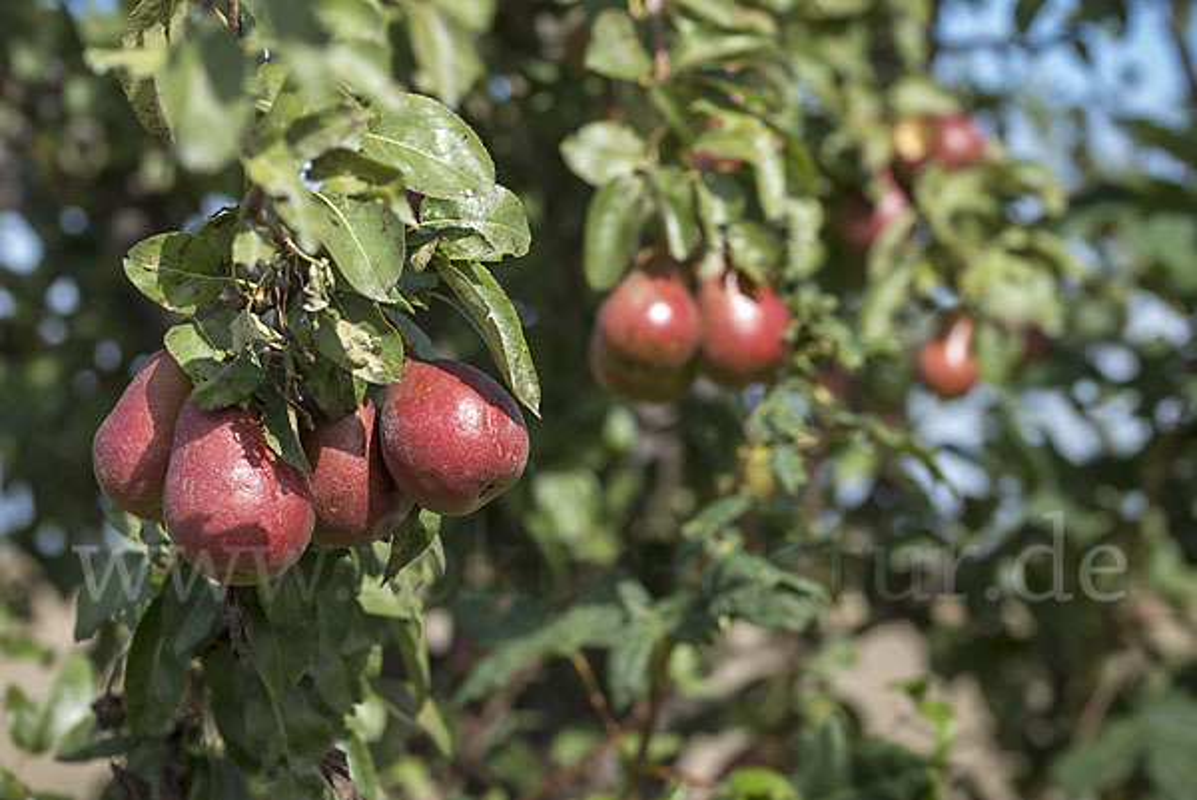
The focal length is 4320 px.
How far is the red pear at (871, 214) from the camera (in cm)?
244.6
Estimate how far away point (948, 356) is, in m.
2.449
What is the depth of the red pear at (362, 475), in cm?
162.0
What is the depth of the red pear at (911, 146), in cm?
247.5
